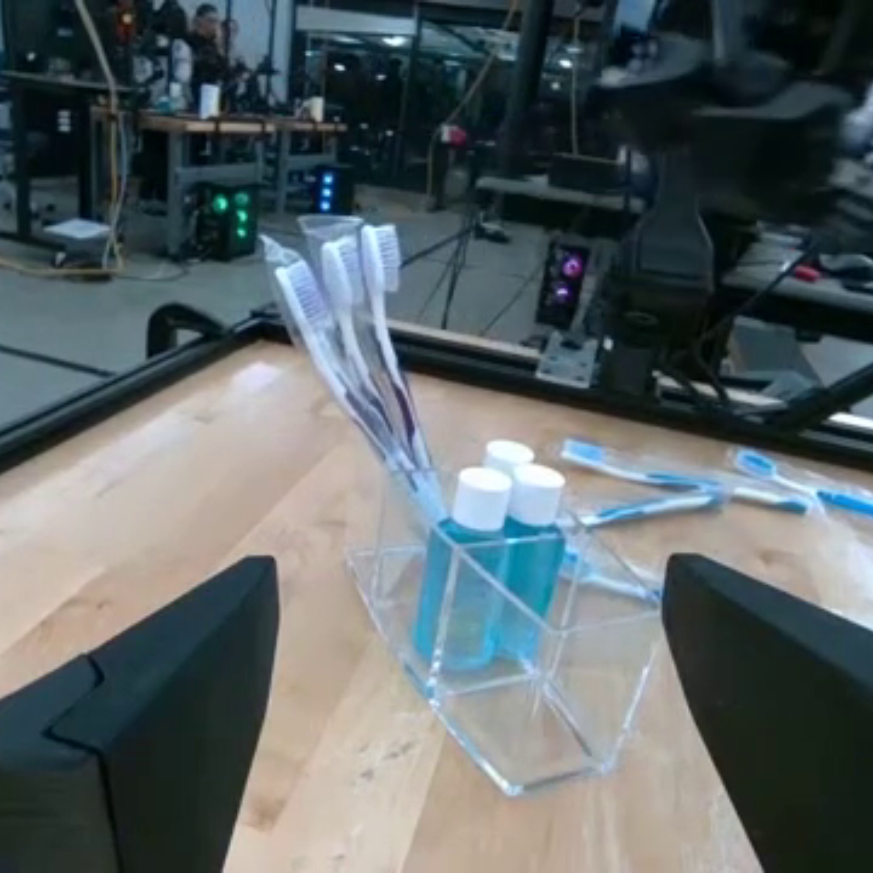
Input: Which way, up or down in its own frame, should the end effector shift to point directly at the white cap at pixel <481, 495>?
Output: Move down.
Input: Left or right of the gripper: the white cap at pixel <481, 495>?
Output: The answer is right.
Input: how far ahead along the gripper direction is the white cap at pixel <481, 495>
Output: 21.2 cm more.
